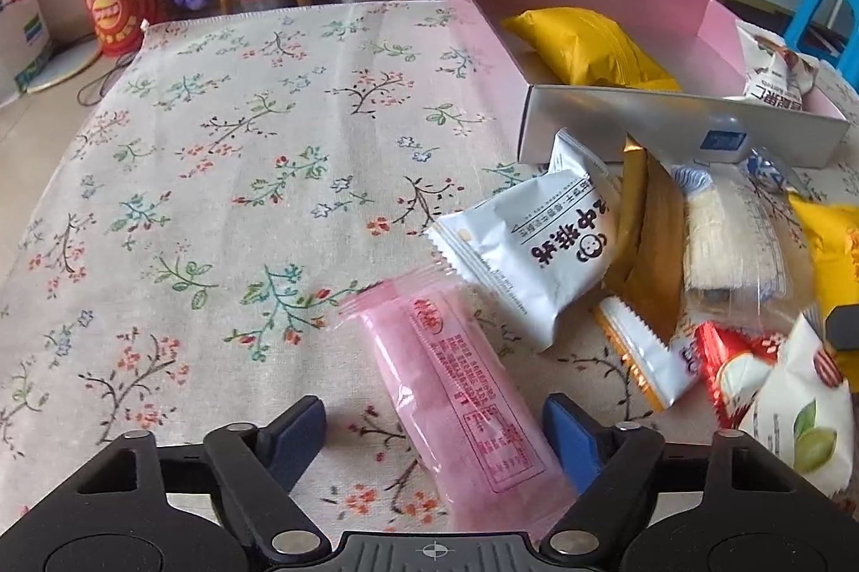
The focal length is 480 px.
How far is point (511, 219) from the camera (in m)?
0.174
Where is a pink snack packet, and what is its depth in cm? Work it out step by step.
Location: (459, 404)
Opposite edges: (410, 439), (511, 381)
Apparent span = sqrt((511 - 410)^2 + (439 - 381)^2) = 116 px
Actual span: about 3.5 cm
Distance from the camera = focal length * actual span / apparent span = 480 * 3.5 / 116 = 14.5 cm
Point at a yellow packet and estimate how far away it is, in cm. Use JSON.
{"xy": [589, 49], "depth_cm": 23.6}
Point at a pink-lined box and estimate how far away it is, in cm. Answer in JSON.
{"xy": [678, 122], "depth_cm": 21.5}
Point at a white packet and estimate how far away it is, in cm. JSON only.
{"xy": [532, 258], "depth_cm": 17.1}
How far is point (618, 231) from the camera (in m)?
0.171
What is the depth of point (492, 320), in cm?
18.3
